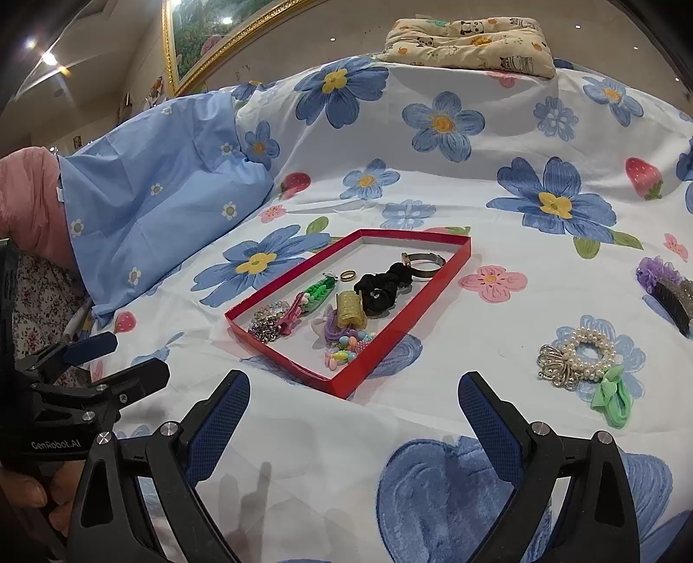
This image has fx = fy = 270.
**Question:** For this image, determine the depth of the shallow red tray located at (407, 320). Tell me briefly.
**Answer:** Roughly 24.6 centimeters from the viewpoint.

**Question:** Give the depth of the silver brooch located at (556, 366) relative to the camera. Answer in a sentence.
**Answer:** I'd estimate 16.7 centimeters.

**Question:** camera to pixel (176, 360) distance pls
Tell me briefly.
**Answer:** Around 21.2 centimeters.

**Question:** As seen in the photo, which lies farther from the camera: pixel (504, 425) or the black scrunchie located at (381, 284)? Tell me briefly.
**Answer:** Probably the black scrunchie located at (381, 284).

